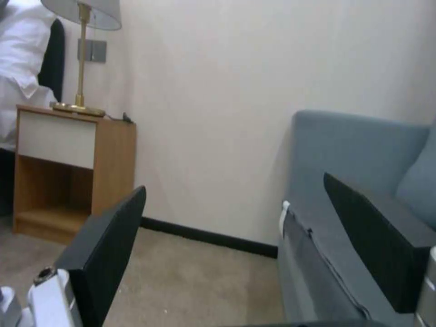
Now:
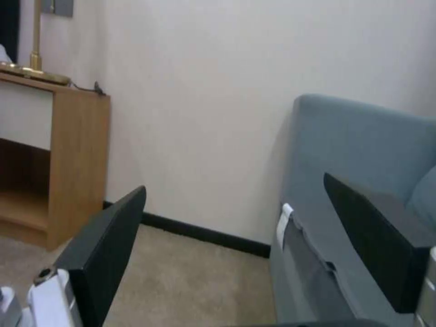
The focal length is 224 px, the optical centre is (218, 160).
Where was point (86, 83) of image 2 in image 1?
[117, 114]
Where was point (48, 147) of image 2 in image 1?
[92, 166]
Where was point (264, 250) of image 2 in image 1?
[272, 252]
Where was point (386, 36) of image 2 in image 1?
[369, 56]
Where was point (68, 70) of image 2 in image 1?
[102, 105]
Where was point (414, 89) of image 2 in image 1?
[398, 99]
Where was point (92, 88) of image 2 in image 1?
[121, 118]
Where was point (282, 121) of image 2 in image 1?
[283, 134]
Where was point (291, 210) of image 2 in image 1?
[289, 204]
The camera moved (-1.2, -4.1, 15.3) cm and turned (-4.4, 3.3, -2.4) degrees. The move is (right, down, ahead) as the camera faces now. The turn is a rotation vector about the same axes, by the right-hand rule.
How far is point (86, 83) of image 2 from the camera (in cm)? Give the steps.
In image 1: (117, 114)
Lens distortion: small, but non-square pixels can throw off triangulation
Depth by eye ≈ 104.2 cm
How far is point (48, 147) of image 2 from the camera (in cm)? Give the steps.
In image 1: (92, 166)
Lens distortion: small
With the camera's turn undone = (92, 166) rotated by (4.4, -3.3, 2.4) degrees = (74, 143)
Parallax in x = 74 − 48 = 26 px
Pixels from centre = 74 − 218 = -144 px
Depth = (focal length × move right − pixels from centre × move ahead) ÷ parallax = (224 × (-1.2) − (-144) × 15.3) ÷ 26 = (-268.8 − (-2203.2)) ÷ 26 = 1934.4 ÷ 26 = 74.4 cm
